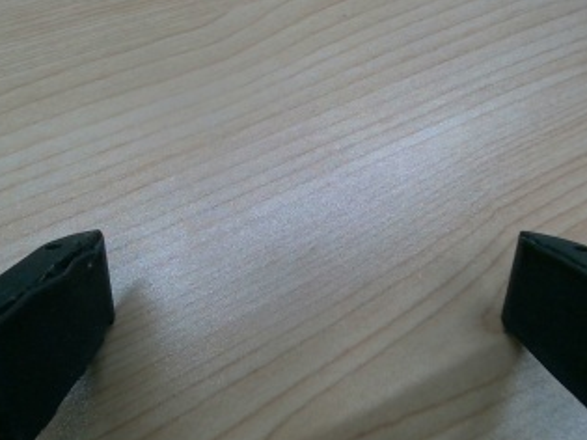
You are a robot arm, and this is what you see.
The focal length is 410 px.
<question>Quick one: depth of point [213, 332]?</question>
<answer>3.7 inches</answer>
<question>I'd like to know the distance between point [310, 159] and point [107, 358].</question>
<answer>2.9 inches</answer>
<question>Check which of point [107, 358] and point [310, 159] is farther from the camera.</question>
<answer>point [310, 159]</answer>
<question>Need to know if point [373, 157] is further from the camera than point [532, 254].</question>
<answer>yes</answer>
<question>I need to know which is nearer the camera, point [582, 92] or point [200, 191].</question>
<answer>point [200, 191]</answer>
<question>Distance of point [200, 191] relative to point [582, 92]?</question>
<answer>4.9 inches</answer>
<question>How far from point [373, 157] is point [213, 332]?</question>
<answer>2.6 inches</answer>
